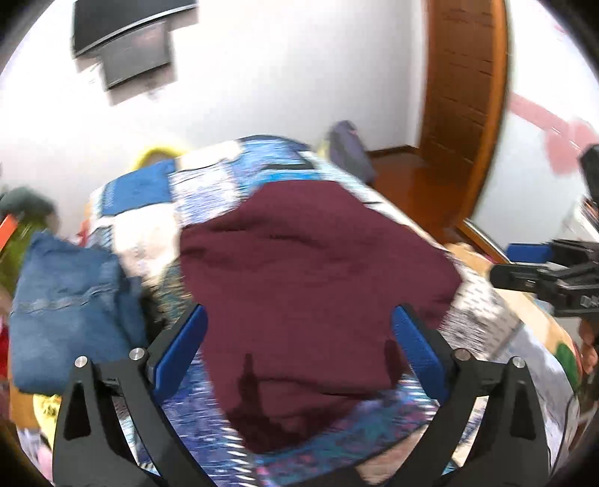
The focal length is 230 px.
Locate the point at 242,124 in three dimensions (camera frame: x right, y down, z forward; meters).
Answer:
(-0.335, -0.690, 1.185)

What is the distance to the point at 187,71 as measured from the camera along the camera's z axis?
0.84 m

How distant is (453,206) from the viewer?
130.0 centimetres

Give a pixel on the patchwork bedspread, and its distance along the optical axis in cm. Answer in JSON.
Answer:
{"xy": [210, 195], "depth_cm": 51.8}

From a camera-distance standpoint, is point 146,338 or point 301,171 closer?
point 146,338

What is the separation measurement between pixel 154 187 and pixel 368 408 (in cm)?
62.2

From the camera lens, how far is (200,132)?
1098 mm

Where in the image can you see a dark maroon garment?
(311, 281)

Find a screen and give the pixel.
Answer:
[127, 41]

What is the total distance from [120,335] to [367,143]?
1.90 m

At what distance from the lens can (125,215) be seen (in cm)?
41.0

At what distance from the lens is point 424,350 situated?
0.07 meters

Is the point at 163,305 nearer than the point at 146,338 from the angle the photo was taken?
No

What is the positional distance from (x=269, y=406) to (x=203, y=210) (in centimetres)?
43.7

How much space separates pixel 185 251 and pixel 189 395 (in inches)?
7.07

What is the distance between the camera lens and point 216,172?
572mm

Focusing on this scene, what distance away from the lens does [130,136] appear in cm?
89.6

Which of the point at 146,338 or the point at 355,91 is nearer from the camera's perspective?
the point at 146,338

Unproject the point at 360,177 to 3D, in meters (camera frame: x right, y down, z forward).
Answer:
(0.377, -0.408, 1.373)

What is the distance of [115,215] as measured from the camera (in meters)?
0.40
